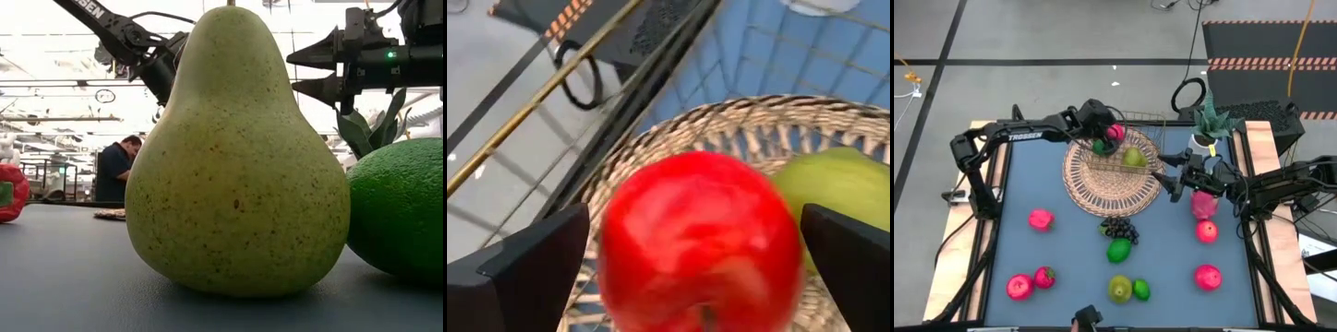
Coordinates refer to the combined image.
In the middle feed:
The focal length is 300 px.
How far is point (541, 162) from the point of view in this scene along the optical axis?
124.6 cm

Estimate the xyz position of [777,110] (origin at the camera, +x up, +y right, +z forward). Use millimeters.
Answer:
(50, 96, 266)

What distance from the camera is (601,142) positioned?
0.265 meters

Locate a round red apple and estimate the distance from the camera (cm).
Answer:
(700, 241), 8.7 cm

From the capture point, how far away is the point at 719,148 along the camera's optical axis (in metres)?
0.257

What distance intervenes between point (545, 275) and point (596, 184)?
6.95 inches

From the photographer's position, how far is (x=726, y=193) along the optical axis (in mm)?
94

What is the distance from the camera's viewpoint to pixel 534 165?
1.245 meters

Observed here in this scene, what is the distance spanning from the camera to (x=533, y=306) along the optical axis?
72 mm

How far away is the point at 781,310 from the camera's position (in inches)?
3.69

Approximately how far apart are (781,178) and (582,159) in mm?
164

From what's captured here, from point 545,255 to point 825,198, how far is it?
0.487 feet

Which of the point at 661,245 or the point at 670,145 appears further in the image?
the point at 670,145

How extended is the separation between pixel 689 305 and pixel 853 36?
32.5 centimetres

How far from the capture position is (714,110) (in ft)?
0.894

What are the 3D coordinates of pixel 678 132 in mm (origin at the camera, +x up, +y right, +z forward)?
(30, 9, 267)

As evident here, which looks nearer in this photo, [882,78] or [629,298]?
[629,298]

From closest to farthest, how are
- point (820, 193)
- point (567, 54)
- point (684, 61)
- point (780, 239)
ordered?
point (780, 239)
point (820, 193)
point (684, 61)
point (567, 54)
